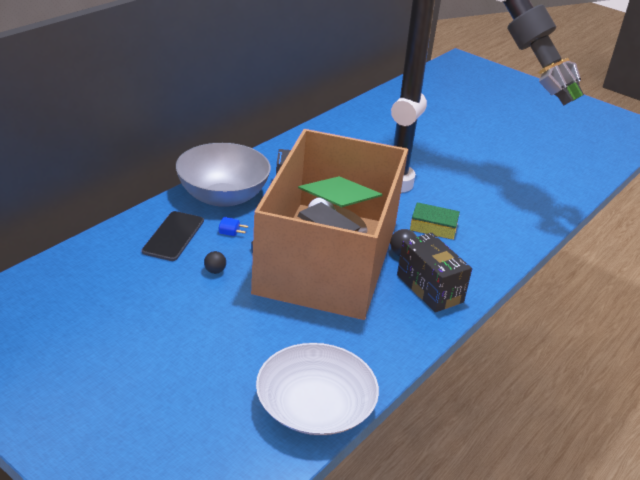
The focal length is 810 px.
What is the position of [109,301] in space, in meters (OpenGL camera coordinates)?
(-0.349, -0.102, -1.340)

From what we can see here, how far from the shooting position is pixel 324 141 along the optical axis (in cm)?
152.1

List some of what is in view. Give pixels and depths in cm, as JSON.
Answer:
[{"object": "ball", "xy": [215, 262], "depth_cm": 139.5}, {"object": "tile", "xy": [340, 191], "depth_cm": 145.4}]

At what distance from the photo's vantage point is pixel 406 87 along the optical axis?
1.564 m

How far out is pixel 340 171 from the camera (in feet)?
5.083

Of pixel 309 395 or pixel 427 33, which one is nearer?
pixel 309 395

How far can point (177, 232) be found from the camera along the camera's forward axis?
1.497 metres

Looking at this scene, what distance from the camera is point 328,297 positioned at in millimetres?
1345

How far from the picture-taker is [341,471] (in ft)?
7.145

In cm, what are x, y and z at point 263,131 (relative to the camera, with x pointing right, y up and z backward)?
(-13.5, 26.0, -193.3)

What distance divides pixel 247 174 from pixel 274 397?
606 millimetres

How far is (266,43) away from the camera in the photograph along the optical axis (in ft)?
5.908

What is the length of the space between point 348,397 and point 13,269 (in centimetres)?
62.6

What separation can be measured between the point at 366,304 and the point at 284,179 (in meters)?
0.270

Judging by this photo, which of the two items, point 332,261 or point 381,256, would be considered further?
point 381,256

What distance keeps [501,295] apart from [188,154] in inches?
26.57

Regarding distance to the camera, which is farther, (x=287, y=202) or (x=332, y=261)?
(x=287, y=202)

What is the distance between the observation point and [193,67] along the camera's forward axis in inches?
64.98
